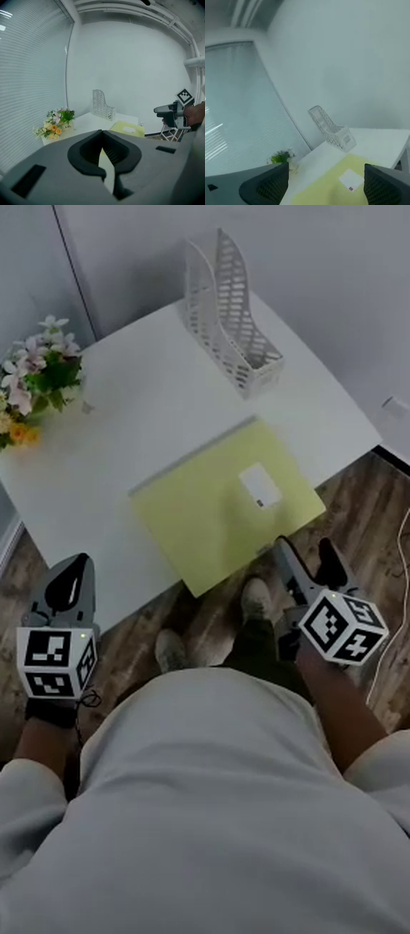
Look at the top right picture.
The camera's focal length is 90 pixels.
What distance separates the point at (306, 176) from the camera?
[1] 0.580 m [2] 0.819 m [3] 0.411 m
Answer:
[3]
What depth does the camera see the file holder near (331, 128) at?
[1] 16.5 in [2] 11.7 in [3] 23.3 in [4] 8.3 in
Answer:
[3]
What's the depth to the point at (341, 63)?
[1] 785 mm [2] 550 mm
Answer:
[1]
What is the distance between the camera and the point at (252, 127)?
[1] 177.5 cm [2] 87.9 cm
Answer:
[2]
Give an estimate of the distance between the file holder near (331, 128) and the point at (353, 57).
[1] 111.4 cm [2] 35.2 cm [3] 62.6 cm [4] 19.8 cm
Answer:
[3]
